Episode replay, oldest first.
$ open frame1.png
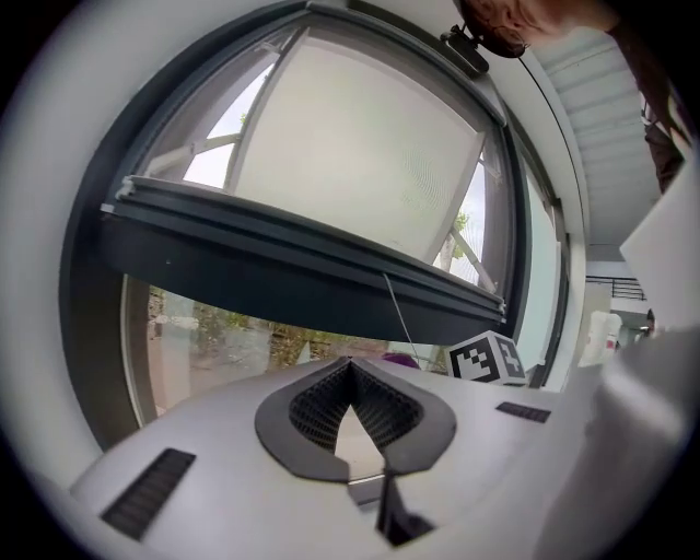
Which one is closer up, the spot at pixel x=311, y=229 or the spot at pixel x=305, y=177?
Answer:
The spot at pixel x=311, y=229
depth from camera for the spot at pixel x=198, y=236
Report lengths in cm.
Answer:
Around 12.8 cm
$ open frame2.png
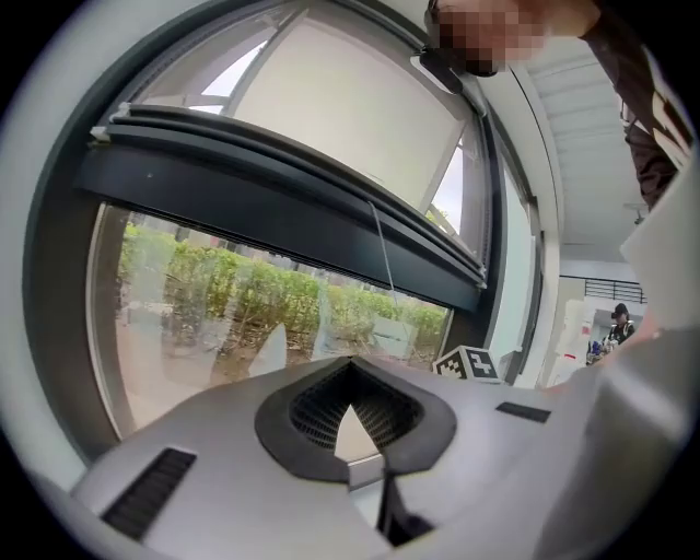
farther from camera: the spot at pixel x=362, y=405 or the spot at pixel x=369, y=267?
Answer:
The spot at pixel x=369, y=267
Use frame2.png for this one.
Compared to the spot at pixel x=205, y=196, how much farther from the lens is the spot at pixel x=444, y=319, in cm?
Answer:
Around 32.8 cm
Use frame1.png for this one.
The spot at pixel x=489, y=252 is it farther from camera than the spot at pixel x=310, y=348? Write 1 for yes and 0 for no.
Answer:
1
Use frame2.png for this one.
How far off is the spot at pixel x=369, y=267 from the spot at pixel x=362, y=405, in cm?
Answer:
Around 16.0 cm
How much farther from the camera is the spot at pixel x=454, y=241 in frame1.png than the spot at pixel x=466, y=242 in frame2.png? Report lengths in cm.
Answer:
13.1 cm
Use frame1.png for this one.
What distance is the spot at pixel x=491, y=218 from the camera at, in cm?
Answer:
Around 42.0 cm
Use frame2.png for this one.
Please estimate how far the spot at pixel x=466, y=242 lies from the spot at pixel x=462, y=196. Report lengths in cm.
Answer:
Around 18.8 cm
